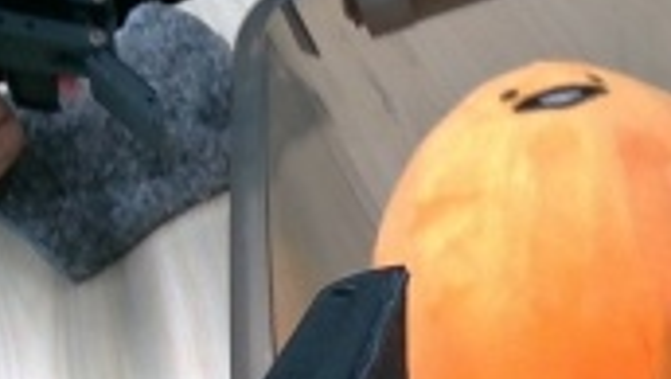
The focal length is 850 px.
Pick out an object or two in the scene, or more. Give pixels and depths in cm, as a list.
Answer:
- toy (583,267): 19.7 cm

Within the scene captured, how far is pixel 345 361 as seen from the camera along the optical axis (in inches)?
3.22

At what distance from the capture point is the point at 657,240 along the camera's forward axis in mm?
198

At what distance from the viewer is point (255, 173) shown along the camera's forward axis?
0.227m

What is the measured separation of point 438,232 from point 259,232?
0.156ft

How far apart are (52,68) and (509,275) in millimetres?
227

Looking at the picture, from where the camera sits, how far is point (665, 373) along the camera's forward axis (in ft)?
0.613

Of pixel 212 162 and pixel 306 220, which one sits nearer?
pixel 306 220

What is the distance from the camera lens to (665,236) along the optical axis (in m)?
0.199

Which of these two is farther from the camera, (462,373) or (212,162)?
(212,162)

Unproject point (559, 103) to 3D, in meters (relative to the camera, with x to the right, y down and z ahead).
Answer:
(0.063, -0.024, 0.234)

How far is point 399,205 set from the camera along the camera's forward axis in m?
0.251

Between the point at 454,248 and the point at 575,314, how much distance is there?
39 mm

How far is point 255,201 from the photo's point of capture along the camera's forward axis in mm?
219

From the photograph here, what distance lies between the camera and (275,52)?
27.7 centimetres

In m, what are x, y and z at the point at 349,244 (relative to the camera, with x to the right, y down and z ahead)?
(0.005, 0.017, 0.272)

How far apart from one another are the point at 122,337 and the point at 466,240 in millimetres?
224

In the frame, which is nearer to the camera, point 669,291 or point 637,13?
point 669,291
